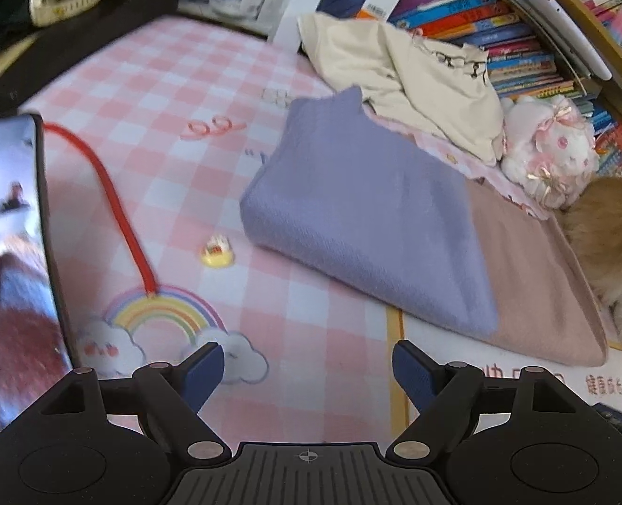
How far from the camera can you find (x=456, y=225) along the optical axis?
0.291 metres

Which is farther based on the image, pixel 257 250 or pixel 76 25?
pixel 76 25

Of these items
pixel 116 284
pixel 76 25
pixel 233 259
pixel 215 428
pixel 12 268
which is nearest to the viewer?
pixel 12 268

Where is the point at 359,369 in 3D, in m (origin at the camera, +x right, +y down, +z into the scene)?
(0.029, 0.069, 0.198)

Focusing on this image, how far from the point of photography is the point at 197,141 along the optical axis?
25.9 cm

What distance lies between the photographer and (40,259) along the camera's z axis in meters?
0.122

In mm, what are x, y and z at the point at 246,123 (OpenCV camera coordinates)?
(-58, -117, 299)

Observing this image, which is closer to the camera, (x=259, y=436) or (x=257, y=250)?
(x=259, y=436)

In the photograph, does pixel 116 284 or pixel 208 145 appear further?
pixel 208 145

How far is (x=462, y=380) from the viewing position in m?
0.087

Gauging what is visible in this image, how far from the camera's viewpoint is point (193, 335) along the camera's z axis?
0.171 meters

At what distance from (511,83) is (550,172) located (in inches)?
7.45

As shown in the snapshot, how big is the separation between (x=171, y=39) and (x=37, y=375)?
408mm

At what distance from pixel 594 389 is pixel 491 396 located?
371 millimetres

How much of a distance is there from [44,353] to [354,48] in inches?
18.49

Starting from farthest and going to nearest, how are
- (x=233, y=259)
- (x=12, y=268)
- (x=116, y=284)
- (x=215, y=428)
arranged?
(x=233, y=259)
(x=116, y=284)
(x=215, y=428)
(x=12, y=268)

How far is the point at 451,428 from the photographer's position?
0.217 feet

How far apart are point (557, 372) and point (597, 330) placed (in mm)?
76

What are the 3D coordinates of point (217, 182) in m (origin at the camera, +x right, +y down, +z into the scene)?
(-0.066, -0.050, 0.241)

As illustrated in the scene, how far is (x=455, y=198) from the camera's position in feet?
1.032

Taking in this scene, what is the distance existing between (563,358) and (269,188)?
0.310 meters

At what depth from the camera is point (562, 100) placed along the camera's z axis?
421 mm

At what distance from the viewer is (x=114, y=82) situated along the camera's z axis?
10.51 inches
